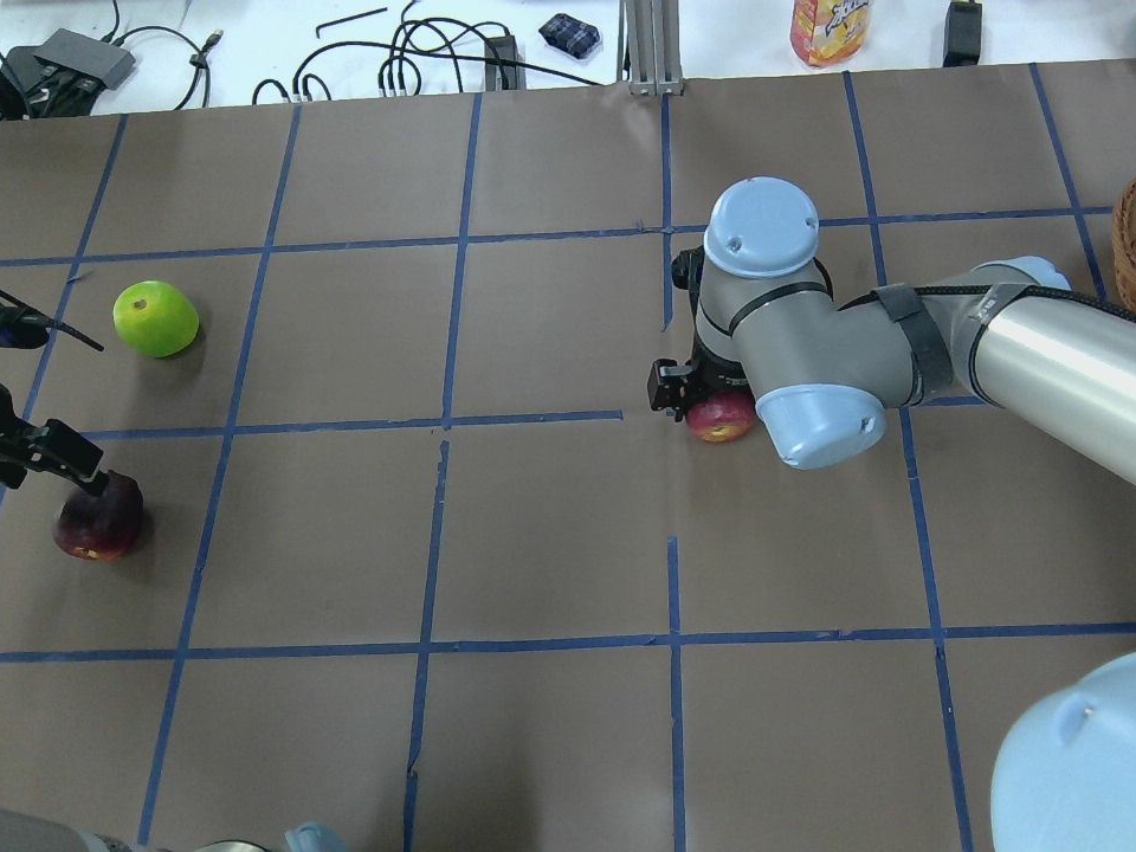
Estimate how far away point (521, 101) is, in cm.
108.6
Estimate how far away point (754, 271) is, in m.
0.557
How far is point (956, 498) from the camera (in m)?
0.830
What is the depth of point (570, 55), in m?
1.214
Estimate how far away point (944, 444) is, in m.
0.857
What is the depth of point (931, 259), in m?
0.946
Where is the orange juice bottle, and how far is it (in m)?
(821, 32), 1.162 m
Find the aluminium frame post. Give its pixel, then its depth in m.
(653, 26), 0.976 m
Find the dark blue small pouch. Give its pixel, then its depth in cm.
(574, 38), 120.8 cm
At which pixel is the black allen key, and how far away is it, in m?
(370, 13), 1.285 m
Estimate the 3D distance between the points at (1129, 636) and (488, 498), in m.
0.632
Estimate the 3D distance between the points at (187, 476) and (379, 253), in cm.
32.8
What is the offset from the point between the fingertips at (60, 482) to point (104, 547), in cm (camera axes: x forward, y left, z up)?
1.4, -3.3, -6.5
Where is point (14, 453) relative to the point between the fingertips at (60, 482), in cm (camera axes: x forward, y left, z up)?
-7.9, -1.6, 3.0
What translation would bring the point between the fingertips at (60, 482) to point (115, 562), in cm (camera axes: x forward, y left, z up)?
4.4, -2.4, -8.5
